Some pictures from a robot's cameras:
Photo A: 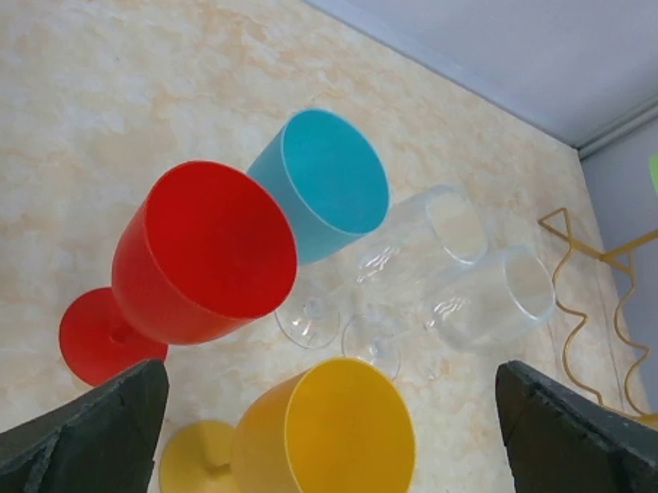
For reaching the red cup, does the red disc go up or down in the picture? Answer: Up.
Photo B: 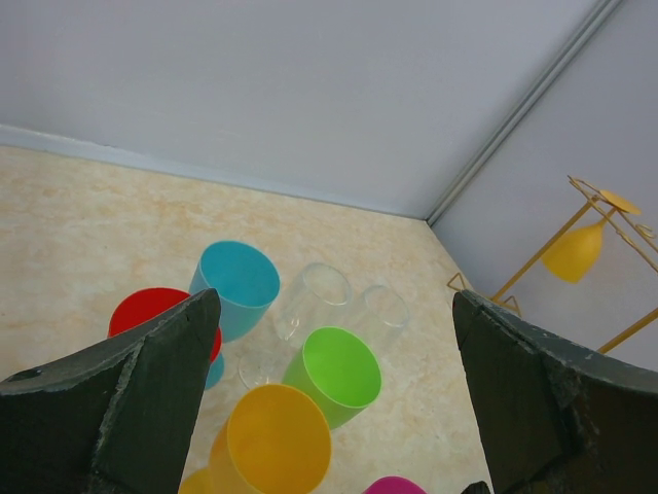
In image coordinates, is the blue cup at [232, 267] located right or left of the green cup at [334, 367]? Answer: Left.
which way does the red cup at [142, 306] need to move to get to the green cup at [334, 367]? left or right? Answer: Right.
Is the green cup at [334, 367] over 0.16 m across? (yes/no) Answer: No.
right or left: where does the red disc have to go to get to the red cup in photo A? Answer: Right.
